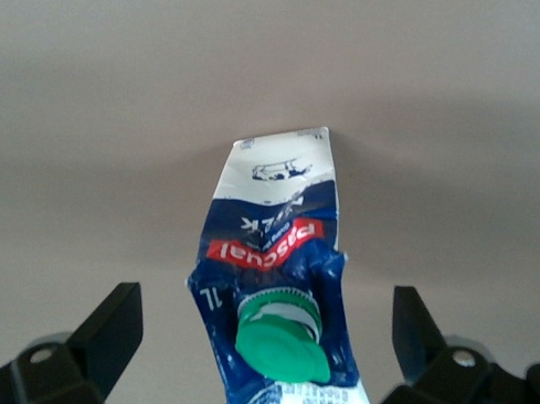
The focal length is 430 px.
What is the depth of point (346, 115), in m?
0.329
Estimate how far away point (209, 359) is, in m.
0.395
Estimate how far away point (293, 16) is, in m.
0.309
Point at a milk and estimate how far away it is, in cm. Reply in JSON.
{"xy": [276, 218], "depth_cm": 20.9}
